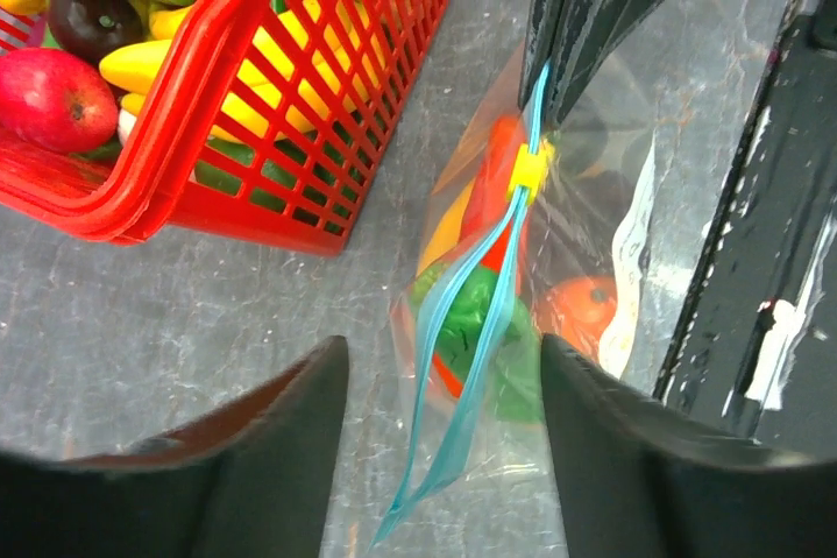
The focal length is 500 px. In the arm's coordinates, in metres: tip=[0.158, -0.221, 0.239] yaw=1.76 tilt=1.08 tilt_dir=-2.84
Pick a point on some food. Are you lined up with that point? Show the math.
Food: at (48, 93)
Spot straight below the gripper: (512, 361)
Offset right in the picture ≈ -0.318 m
Offset up in the picture ≈ 0.192 m
Picture right, in the arm's axes = (cos(yaw), sin(yaw)) = (cos(1.76), sin(1.76)) = (-0.188, 0.982)
Picture up, in the arm's axes = (-sin(yaw), cos(yaw)) = (-0.982, -0.188)
Move = offset right × picture right + offset up × picture up = -0.318 × (-0.188, 0.982) + 0.192 × (-0.982, -0.188) = (-0.129, -0.348) m
New position = tip + move = (0.158, -0.221) + (-0.129, -0.348) = (0.029, -0.569) m
Distance to move = √((-0.129)² + (-0.348)²) = 0.371 m
Lined up (within 0.02 m)? 0.371 ≥ 0.02, so no
